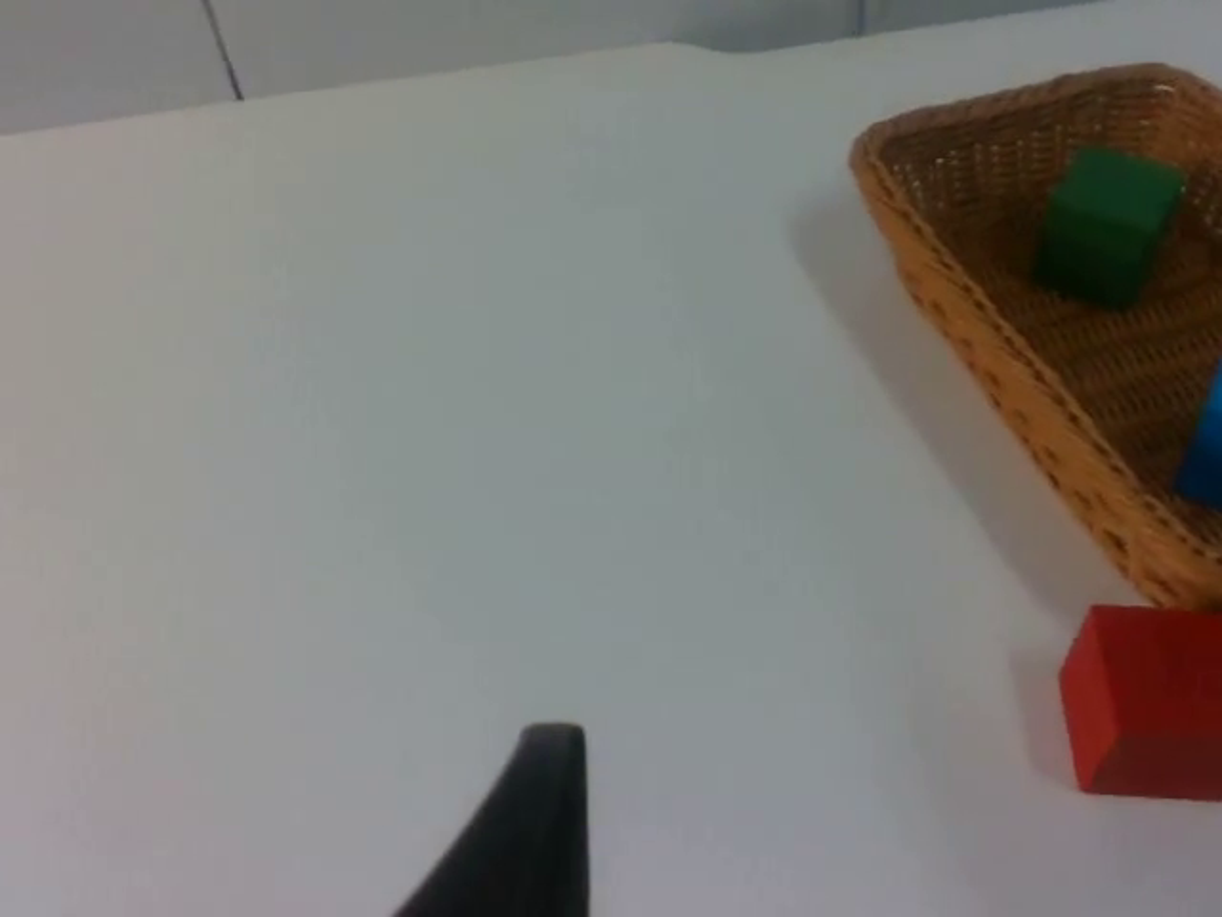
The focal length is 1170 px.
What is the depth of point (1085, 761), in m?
0.406
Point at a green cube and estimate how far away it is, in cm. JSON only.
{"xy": [1114, 201], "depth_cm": 52.4}
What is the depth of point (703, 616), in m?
0.463
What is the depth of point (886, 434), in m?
0.523
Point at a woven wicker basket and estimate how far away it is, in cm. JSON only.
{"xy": [1100, 390], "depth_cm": 52.2}
